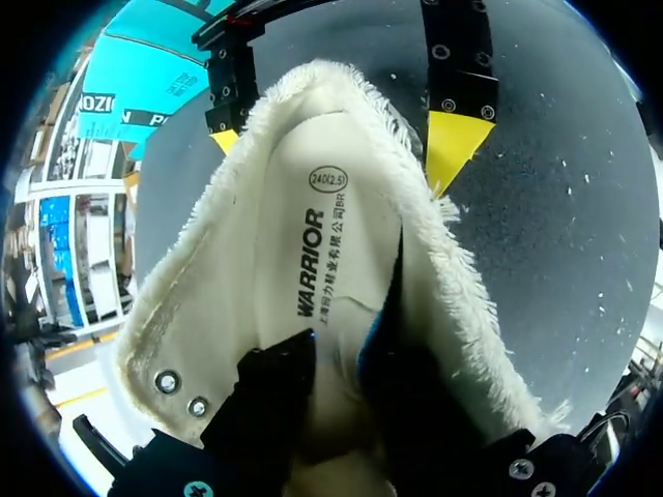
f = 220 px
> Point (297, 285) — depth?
9.7 cm
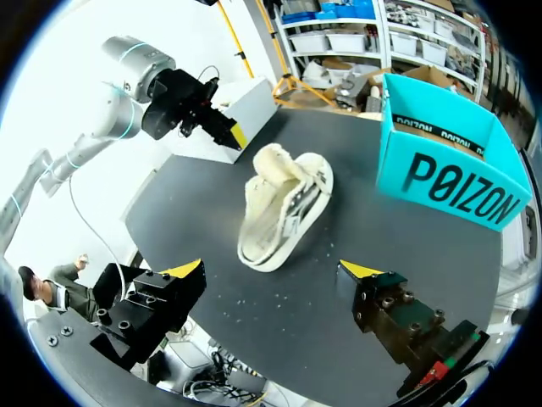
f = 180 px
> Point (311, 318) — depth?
24.0 cm
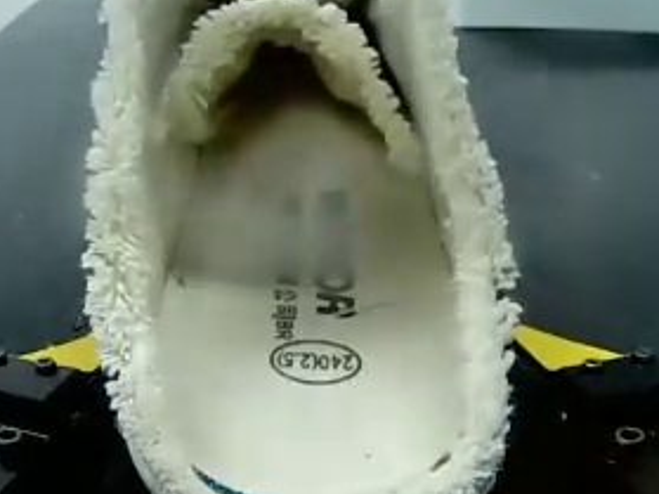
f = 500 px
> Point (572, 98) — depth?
24.5 cm
